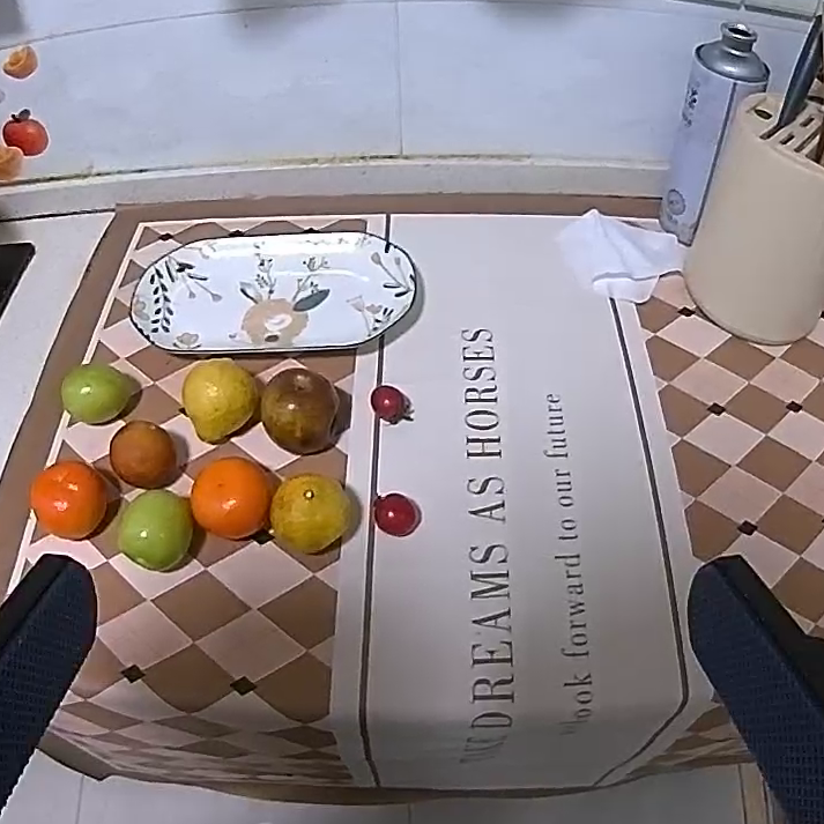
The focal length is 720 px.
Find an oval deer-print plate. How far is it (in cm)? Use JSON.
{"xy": [277, 294], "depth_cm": 68.2}
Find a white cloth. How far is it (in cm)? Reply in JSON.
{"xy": [617, 257], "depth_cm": 69.7}
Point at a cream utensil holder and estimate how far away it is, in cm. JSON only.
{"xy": [778, 225], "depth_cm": 53.8}
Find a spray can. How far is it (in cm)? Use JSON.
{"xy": [727, 69], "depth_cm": 57.5}
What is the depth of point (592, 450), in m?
0.56
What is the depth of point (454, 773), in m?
0.53
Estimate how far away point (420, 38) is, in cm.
65.5
